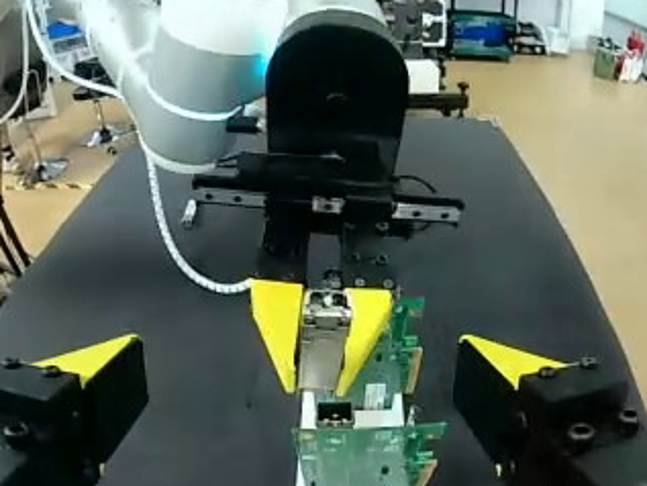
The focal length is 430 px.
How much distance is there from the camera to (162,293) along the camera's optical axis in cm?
44.1

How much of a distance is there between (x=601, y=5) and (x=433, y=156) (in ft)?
14.987

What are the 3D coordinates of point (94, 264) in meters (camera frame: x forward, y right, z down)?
(0.480, -0.281, 0.033)

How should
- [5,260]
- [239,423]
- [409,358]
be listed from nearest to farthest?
[409,358] < [239,423] < [5,260]

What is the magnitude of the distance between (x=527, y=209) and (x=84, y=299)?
0.552m

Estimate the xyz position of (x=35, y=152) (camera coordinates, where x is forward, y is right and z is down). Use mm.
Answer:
(2505, -2034, -585)

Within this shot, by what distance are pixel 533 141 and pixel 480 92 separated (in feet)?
2.540

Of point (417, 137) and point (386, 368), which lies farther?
point (417, 137)

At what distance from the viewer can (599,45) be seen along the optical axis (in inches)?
119.73

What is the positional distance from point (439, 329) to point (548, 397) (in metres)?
0.334

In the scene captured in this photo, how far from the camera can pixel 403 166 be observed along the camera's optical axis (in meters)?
0.615

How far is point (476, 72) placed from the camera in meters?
3.102

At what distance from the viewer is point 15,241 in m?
1.347

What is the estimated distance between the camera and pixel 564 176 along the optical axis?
189.0 cm

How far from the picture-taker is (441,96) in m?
2.172

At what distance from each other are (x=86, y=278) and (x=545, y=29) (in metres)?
4.455

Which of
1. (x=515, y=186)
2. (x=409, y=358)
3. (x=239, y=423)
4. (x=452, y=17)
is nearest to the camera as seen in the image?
(x=409, y=358)

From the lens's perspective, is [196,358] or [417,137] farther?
[417,137]

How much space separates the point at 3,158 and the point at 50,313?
288.0 centimetres

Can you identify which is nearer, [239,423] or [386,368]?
[386,368]

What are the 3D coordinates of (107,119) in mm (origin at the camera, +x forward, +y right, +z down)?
(2884, -1648, -903)

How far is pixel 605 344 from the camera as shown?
0.343 metres

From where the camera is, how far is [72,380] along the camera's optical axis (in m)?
0.071
